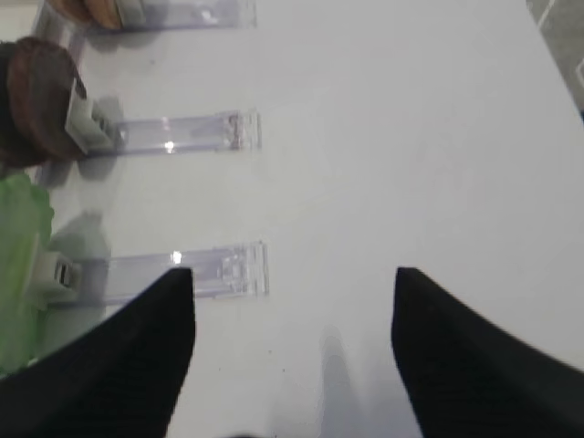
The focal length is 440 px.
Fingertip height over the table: 17.8 cm
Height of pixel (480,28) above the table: 0.0 cm
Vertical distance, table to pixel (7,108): 7.0 cm
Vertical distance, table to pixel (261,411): 0.0 cm
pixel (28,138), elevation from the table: 6.3 cm
